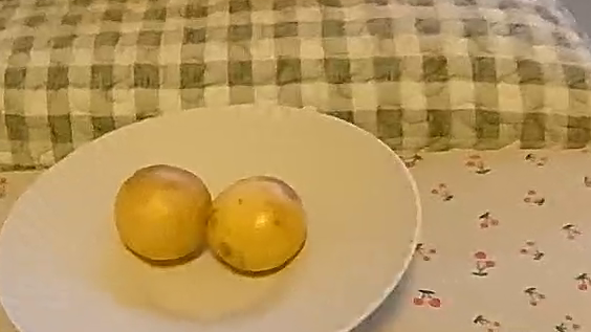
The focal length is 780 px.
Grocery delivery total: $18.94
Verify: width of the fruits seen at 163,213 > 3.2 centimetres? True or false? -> true
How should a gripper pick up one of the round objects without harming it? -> Close the gripper gently around its sides and lift slowly so it isn't squashed.
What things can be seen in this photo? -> Two round yellow fruit-like objects on a white plate, a fabric with a cherry print, and a green and white checked quilted cloth.
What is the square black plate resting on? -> The plate is round and white; it rests on cherry-print fabric.
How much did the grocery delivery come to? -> The grocery delivery came to $18.94.
